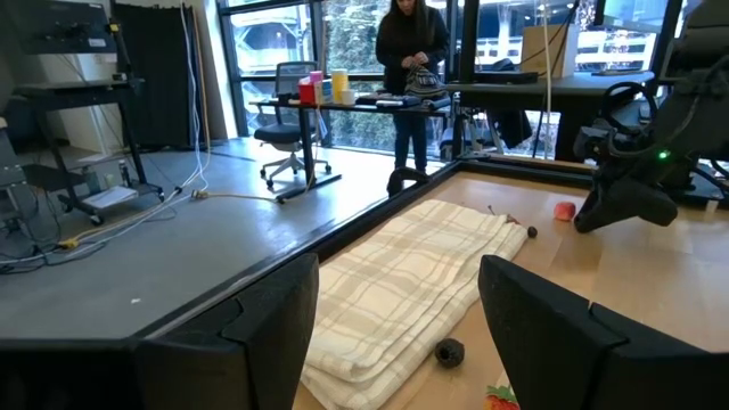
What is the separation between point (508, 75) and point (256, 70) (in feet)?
12.429

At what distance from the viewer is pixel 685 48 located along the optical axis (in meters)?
0.400

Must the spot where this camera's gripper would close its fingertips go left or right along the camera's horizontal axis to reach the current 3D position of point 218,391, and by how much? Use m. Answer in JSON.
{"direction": "left", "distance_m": 0.031}

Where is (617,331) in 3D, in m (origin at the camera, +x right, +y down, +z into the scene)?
(0.043, 0.021, 0.062)

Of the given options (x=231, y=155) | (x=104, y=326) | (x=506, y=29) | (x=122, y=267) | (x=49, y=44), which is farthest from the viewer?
(x=231, y=155)

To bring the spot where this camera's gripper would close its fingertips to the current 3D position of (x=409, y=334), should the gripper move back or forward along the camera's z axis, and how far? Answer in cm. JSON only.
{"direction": "forward", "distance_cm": 18.5}

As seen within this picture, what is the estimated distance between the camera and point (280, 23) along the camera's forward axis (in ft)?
13.024

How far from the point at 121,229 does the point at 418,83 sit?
88.40 inches

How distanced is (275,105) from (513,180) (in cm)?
241.8

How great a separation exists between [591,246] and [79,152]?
15.870 ft

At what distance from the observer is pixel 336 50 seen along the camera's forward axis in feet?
12.548

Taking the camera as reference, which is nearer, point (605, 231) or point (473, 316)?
point (473, 316)

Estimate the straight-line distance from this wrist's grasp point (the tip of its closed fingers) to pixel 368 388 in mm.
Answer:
186

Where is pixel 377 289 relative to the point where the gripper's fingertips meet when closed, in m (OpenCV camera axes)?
(-0.001, 0.058, 0.239)

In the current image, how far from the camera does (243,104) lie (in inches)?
173.75

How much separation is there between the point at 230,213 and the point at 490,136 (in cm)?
206.3

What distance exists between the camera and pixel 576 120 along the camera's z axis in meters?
0.967

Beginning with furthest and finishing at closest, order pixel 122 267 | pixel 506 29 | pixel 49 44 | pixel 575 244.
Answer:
pixel 506 29
pixel 49 44
pixel 122 267
pixel 575 244

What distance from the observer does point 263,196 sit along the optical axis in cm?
299.2

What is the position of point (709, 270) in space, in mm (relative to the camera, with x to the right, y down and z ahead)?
(389, 70, 416)

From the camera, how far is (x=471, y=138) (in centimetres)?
271.8

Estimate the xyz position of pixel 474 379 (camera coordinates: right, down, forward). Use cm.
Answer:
(8.3, 13.3, 28.5)

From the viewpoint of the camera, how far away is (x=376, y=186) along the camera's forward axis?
3.097 meters

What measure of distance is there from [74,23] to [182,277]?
2.150 m

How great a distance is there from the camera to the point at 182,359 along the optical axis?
0.043 metres

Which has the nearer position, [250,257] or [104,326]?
[104,326]

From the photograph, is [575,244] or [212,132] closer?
[575,244]
